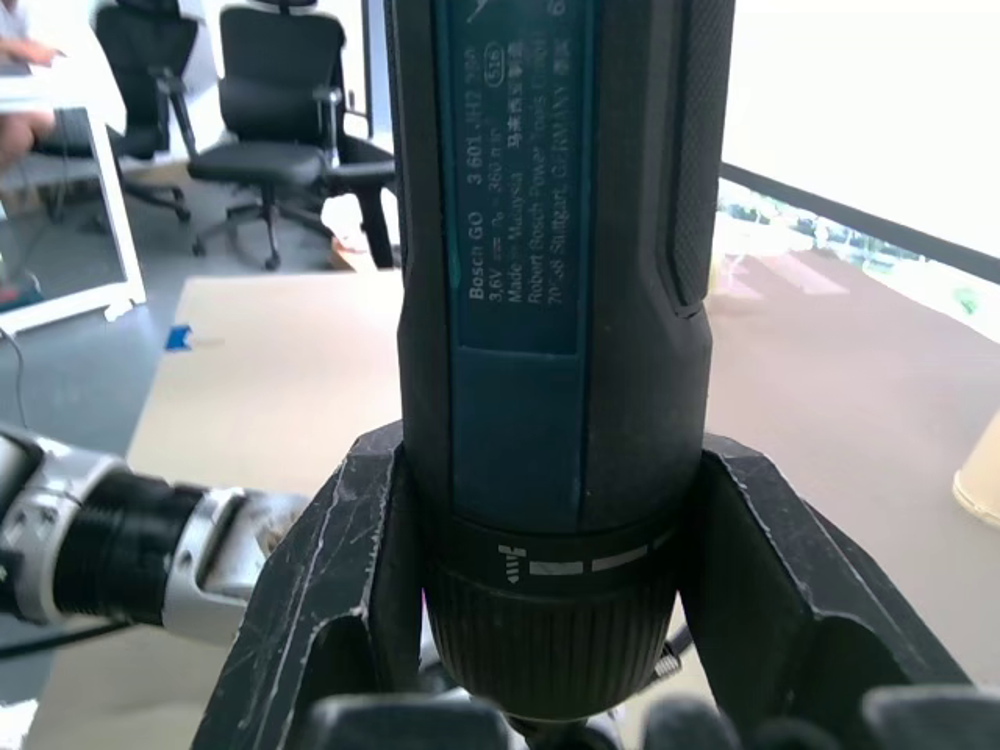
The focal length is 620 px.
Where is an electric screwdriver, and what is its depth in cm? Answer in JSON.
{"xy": [557, 339], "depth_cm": 6.4}
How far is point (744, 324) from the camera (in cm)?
59.9
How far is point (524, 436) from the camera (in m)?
0.068
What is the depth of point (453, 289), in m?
0.065
